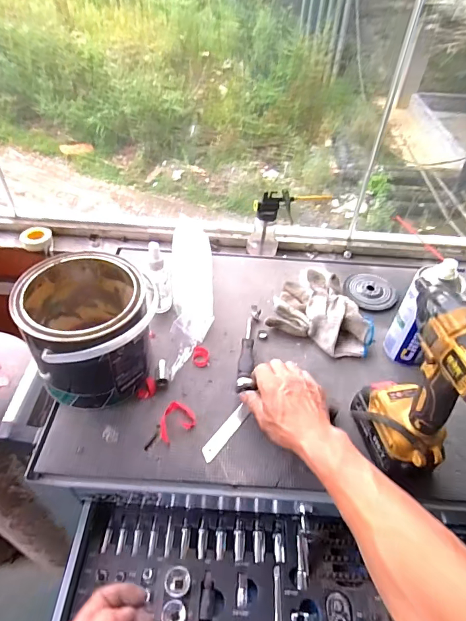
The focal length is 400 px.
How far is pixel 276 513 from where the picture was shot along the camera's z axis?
571mm

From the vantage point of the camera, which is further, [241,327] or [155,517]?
[241,327]

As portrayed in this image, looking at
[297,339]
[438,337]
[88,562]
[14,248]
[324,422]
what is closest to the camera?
[438,337]

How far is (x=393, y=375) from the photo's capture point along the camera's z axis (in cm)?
60.4

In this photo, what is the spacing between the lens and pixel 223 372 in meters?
0.613

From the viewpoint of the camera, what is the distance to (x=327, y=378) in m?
0.607

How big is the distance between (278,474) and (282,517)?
0.346 feet

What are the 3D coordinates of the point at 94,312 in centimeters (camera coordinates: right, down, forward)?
(-22.2, 0.4, 63.7)

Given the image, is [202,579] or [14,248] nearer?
[202,579]

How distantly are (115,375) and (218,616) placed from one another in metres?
0.321

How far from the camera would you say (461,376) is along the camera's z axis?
35.4cm

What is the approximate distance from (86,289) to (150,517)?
13.53 inches

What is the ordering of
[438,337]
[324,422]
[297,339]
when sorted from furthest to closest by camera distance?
[297,339] > [324,422] > [438,337]

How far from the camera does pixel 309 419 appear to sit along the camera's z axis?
1.518ft

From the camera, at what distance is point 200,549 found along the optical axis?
21.06 inches

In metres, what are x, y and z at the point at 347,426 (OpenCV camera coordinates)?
(0.162, 0.164, 0.564)

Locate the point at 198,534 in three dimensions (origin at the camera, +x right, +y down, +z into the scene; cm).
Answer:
(-4.8, 30.8, 54.9)

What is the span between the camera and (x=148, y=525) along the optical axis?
553 millimetres

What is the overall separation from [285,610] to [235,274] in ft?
1.691

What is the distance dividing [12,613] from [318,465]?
4.143 ft

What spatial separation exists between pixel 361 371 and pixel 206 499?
0.299 metres

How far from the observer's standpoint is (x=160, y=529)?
550 mm

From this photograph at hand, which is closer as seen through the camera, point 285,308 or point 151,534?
point 151,534
